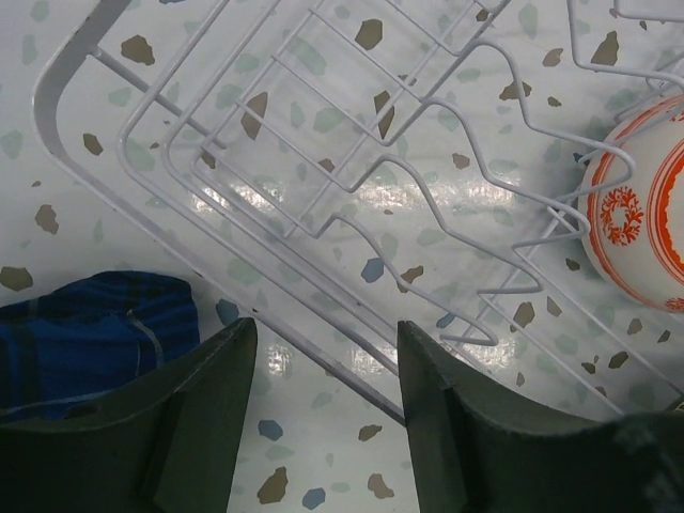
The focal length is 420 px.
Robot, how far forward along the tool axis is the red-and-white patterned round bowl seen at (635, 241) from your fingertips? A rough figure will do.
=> 0.05 m
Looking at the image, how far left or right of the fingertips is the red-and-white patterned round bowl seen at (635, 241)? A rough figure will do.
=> right: 0.14 m
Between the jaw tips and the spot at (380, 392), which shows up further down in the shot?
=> the spot at (380, 392)
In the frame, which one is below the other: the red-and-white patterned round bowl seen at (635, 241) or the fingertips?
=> the fingertips
